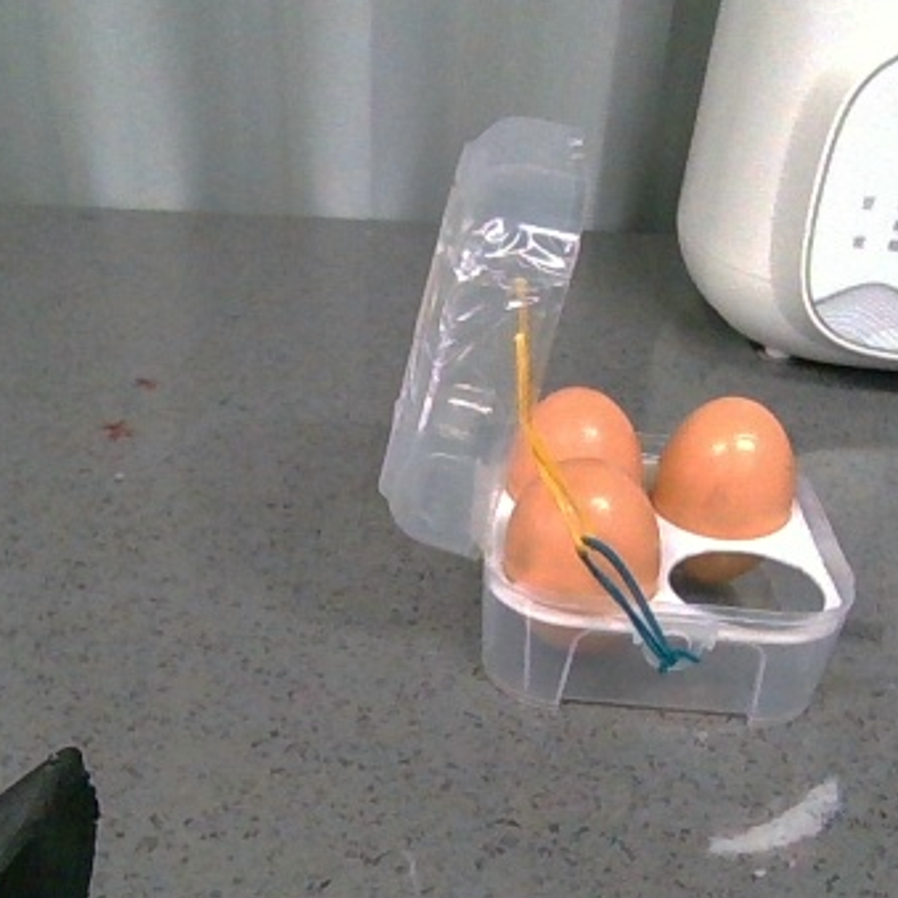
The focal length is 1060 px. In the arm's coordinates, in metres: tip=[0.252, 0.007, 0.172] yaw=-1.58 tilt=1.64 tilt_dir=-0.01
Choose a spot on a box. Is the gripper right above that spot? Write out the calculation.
Box: at (647, 658)
Spot straight below the gripper: below the image
Error right in the image ≈ 0.049 m
Error up in the image ≈ 0.147 m
Image right, in the arm's axes = (cos(yaw), sin(yaw)) = (cos(-1.58), sin(-1.58)) = (-0.009, -1.000)
Image up, in the arm's axes = (-sin(yaw), cos(yaw)) = (1.000, -0.009)
Move = error right × image right + error up × image up = 0.049 × (-0.009, -1.000) + 0.147 × (1.000, -0.009) = (0.147, -0.050) m
Goal = tip + move = (0.252, 0.007) + (0.147, -0.050) = (0.399, -0.043) m
Distance to move = √(0.147² + (-0.050)²) = 0.155 m
Lined up (within 0.02 m)? 0.155 ≥ 0.02, so no
